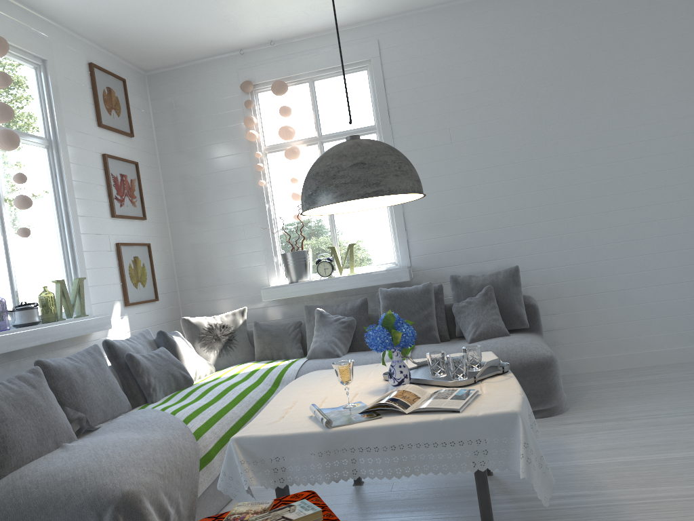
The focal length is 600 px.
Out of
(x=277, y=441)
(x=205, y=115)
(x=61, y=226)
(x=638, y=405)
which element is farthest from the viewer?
(x=205, y=115)

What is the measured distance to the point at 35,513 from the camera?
2.78 meters

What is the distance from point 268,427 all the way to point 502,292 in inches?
132

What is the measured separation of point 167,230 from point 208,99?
1455 millimetres

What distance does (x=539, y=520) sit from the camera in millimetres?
2824

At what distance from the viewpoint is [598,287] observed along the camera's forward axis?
564 centimetres

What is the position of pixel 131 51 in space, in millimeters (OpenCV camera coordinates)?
(-2085, -2132, 5824)

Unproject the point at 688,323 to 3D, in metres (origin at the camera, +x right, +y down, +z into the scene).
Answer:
(3.12, 0.47, 5.50)

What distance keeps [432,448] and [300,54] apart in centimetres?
491

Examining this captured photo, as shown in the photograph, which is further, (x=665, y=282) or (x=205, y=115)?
(x=205, y=115)

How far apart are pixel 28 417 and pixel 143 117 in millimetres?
3888

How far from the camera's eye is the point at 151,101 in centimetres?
644

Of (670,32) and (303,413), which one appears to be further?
(670,32)

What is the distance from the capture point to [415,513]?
10.2ft

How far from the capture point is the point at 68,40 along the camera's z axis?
5176 millimetres

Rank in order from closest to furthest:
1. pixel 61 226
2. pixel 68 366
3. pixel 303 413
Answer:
pixel 303 413, pixel 68 366, pixel 61 226

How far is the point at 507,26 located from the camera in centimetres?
571

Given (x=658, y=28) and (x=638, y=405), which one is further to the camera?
(x=658, y=28)

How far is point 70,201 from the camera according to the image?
487 cm

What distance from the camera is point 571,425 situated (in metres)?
4.16

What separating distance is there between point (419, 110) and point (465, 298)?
1.93 m

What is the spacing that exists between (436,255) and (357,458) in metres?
3.88

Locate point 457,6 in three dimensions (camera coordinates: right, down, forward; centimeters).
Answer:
(107, -255, 579)
